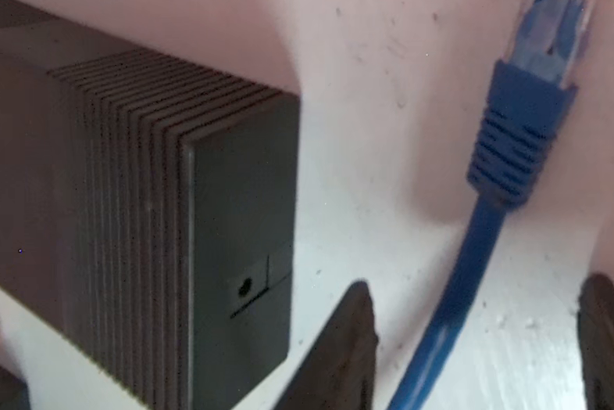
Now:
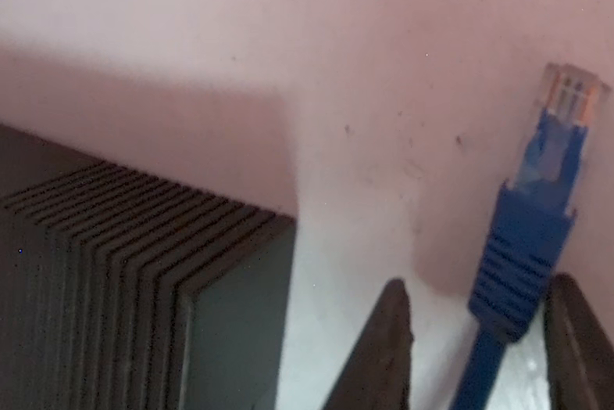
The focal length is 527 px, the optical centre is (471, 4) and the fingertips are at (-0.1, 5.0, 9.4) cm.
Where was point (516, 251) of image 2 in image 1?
[511, 124]
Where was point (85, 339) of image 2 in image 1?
[118, 185]
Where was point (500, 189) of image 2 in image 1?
[496, 64]
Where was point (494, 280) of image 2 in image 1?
[491, 152]
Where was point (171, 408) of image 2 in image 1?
[183, 243]
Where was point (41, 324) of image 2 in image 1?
[88, 173]
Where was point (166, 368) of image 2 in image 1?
[177, 209]
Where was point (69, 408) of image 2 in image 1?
[114, 243]
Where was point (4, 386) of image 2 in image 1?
[68, 224]
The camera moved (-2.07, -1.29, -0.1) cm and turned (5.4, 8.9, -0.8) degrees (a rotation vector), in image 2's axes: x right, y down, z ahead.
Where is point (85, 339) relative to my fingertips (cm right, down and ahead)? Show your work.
In image 1: (118, 185)
Lens distortion: small
Without the rotation = (118, 185) rotated by (-5.4, -8.9, 0.8) degrees = (-38, 265)
Disparity in x = -38 - 85 = -123 px
Pixels from centre = -38 - 471 = -509 px
Depth = (focal length × move right - pixels from centre × move ahead) / disparity = (527 × (-2.07) - (-509) × (-0.1)) / (-123) = (-1090.89 - 50.9) / (-123) = -1141.79 / (-123) = 9.3 cm
Right of the camera ≈ -6.8 cm
Down from the camera ≈ 5.5 cm
Offset = (right, down, depth) - fingertips = (-6.8, 5.5, 9.3) - (-0.1, 5.0, 9.4) = (-6.7, 0.5, -0.1) cm
Would the fingertips close on that exact spot? no
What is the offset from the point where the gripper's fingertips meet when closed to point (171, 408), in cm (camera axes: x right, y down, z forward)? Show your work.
In image 1: (183, 243)
Lens distortion: small
Without the rotation = (183, 243) rotated by (-5.4, -8.9, 0.8) degrees = (42, 332)
Disparity in x = 42 - 171 = -129 px
Pixels from centre = 42 - 471 = -429 px
Depth = (focal length × move right - pixels from centre × move ahead) / disparity = (527 × (-2.07) - (-429) × (-0.1)) / (-129) = (-1090.89 - 42.9) / (-129) = -1133.79 / (-129) = 8.8 cm
Right of the camera ≈ -5.0 cm
Down from the camera ≈ 6.3 cm
Offset = (right, down, depth) - fingertips = (-5.0, 6.3, 8.8) - (-0.1, 5.0, 9.4) = (-4.9, 1.3, -0.6) cm
Would the fingertips close on that exact spot? maybe
